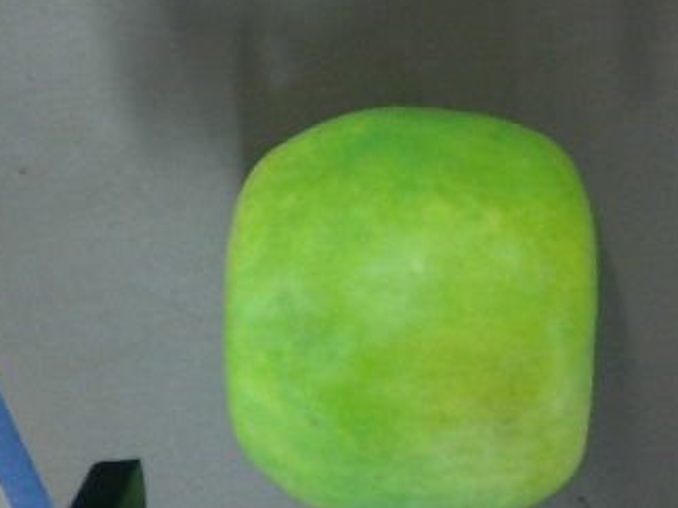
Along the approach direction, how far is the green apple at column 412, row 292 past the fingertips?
0.3 inches
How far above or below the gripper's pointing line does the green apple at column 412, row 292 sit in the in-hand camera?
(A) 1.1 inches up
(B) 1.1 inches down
A
